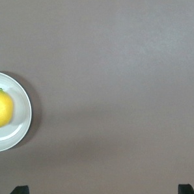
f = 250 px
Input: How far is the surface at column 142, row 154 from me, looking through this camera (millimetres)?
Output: 636mm
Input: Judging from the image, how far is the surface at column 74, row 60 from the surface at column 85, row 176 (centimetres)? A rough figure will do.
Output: 30cm
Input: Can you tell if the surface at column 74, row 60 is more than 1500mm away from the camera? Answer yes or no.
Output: no
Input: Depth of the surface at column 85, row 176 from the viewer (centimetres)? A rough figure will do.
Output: 65cm
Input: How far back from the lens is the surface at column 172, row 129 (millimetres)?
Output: 623mm
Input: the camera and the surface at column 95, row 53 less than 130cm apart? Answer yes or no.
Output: yes
